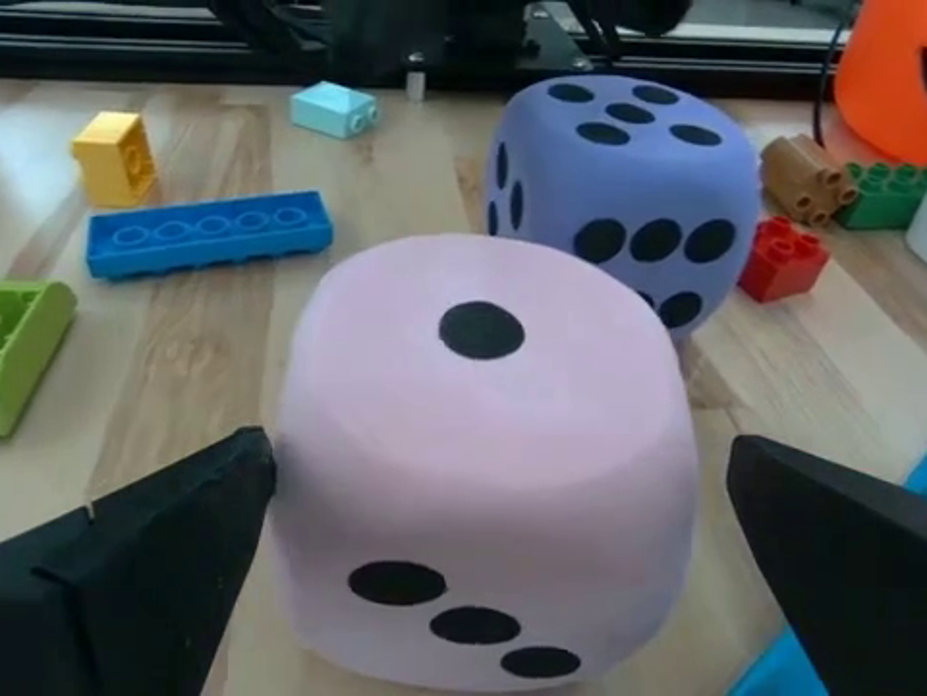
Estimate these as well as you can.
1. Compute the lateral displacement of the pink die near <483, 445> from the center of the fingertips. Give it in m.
left 0.004
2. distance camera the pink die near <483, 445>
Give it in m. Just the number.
0.103
